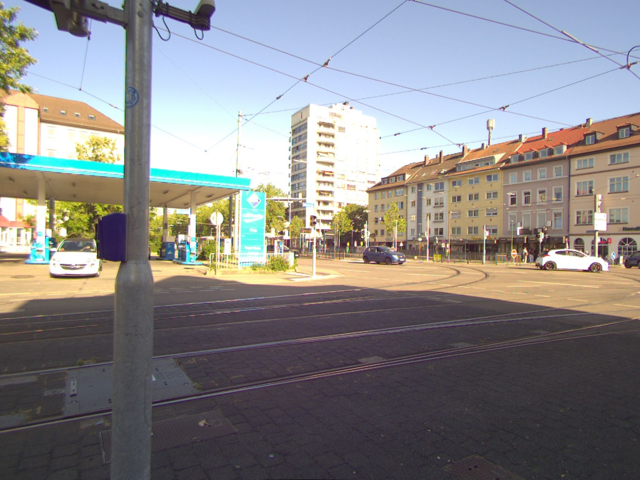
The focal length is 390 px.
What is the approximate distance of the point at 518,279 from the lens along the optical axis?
642 inches

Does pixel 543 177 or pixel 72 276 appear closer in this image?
pixel 72 276

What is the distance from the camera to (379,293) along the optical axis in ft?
36.3

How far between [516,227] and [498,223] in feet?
11.4

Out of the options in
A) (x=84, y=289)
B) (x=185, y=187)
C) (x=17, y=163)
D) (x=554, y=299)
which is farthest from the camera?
(x=185, y=187)

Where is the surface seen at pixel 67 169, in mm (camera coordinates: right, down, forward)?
(-12459, -3345, 18967)

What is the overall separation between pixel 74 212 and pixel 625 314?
46077mm

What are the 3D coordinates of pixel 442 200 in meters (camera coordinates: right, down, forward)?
(22.71, -7.05, 74.35)

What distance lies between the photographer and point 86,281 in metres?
13.6

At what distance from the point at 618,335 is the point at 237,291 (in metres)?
8.65

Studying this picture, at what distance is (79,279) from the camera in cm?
1399

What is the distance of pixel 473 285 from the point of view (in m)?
13.5

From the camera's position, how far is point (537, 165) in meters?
59.8

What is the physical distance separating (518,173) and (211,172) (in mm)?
54385

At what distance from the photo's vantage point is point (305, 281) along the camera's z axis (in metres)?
15.1

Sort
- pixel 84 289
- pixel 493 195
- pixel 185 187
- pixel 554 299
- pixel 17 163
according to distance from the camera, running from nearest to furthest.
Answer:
1. pixel 554 299
2. pixel 84 289
3. pixel 17 163
4. pixel 185 187
5. pixel 493 195

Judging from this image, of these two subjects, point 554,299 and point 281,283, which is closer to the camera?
point 554,299

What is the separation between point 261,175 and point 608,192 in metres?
45.9

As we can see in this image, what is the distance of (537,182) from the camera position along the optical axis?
5976 centimetres

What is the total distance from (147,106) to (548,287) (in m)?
14.8

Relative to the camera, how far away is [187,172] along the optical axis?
22104 millimetres

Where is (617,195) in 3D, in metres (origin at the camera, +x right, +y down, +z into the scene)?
(37.50, -5.38, 51.14)
